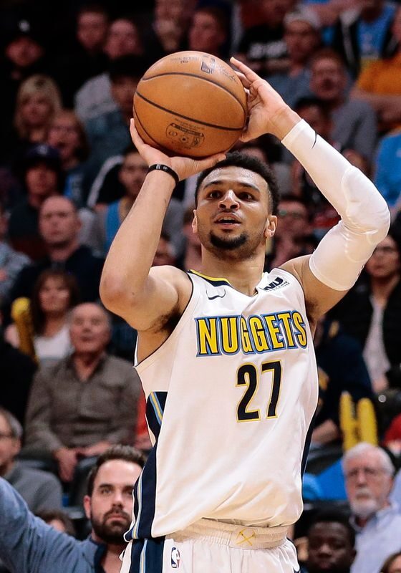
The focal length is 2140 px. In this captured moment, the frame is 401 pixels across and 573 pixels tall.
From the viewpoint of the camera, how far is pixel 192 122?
7484mm

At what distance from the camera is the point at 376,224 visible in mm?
7613

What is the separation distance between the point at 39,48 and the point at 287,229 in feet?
28.3

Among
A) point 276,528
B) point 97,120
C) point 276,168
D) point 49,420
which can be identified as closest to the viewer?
point 276,528

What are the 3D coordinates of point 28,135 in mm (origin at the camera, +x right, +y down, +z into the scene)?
(-1931, -1690, 23953)

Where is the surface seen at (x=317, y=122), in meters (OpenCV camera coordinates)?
(1.05, -1.48, 19.17)

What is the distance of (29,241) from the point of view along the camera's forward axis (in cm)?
2066

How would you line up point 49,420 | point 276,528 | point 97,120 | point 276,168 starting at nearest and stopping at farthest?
point 276,528 → point 49,420 → point 276,168 → point 97,120

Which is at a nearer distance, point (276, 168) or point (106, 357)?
point (106, 357)

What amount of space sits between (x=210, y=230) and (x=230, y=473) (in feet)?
3.61

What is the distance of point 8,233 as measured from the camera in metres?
21.0

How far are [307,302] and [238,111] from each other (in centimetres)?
77

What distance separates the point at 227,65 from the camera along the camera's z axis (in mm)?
7844

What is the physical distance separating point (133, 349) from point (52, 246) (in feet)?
6.65

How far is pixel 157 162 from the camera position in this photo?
24.2 feet

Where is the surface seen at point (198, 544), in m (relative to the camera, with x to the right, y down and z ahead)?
(-0.01, 0.84, 6.95)

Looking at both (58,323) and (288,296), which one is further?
(58,323)

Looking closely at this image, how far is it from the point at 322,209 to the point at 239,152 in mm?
10463

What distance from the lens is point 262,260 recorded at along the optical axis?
26.0ft

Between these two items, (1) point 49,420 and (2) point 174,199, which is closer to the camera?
(1) point 49,420

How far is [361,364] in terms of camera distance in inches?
605

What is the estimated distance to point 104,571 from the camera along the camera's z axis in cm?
977

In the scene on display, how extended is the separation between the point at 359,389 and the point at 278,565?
8139mm
